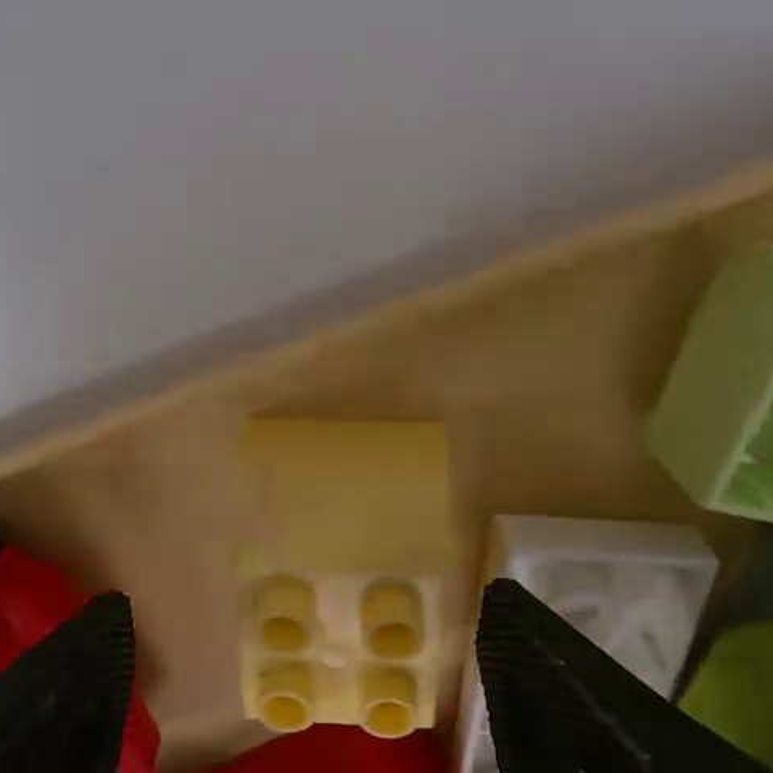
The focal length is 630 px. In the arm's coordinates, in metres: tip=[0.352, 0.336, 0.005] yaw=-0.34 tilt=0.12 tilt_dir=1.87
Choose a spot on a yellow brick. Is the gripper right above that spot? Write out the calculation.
Yellow brick: at (347, 501)
Going straight down, the gripper lands at: (308, 600)
Gap right in the image ≈ 0.005 m
Gap up in the image ≈ 0.015 m
Image right, in the arm's axes = (cos(yaw), sin(yaw)) = (cos(-0.34), sin(-0.34)) = (0.943, -0.333)
Image up, in the arm's axes = (-sin(yaw), cos(yaw)) = (0.333, 0.943)
Move = gap right · image right + gap up · image up = 0.005 · (0.943, -0.333) + 0.015 · (0.333, 0.943) = (0.010, 0.012) m
Target = tip + move = (0.352, 0.336) + (0.010, 0.012) = (0.362, 0.348) m
Distance to move = √(0.010² + 0.012²) = 0.016 m
Lined up (within 0.02 m)? 0.016 < 0.02, so yes
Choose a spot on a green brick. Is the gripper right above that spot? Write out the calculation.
Green brick: at (741, 379)
Going straight down, the gripper lands at: (308, 600)
Gap right in the image ≈ 0.056 m
Gap up in the image ≈ 0.039 m
Image right, in the arm's axes = (cos(yaw), sin(yaw)) = (cos(-0.34), sin(-0.34)) = (0.943, -0.333)
Image up, in the arm's axes = (-sin(yaw), cos(yaw)) = (0.333, 0.943)
Move = gap right · image right + gap up · image up = 0.056 · (0.943, -0.333) + 0.039 · (0.333, 0.943) = (0.066, 0.018) m
Target = tip + move = (0.352, 0.336) + (0.066, 0.018) = (0.418, 0.354) m
Distance to move = √(0.066² + 0.018²) = 0.068 m
Lined up (within 0.02 m)? 0.068 ≥ 0.02, so no
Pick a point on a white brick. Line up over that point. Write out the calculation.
White brick: at (604, 598)
Going straight down, the gripper lands at: (308, 600)
Gap right in the image ≈ 0.049 m
Gap up in the image ≈ -0.004 m
Image right, in the arm's axes = (cos(yaw), sin(yaw)) = (cos(-0.34), sin(-0.34)) = (0.943, -0.333)
Image up, in the arm's axes = (-sin(yaw), cos(yaw)) = (0.333, 0.943)
Move = gap right · image right + gap up · image up = 0.049 · (0.943, -0.333) + (-0.004) · (0.333, 0.943) = (0.045, -0.020) m
Target = tip + move = (0.352, 0.336) + (0.045, -0.020) = (0.397, 0.316) m
Distance to move = √(0.045² + (-0.020)²) = 0.049 m
Lined up before the move (within 0.02 m)? 0.049 ≥ 0.02, so no
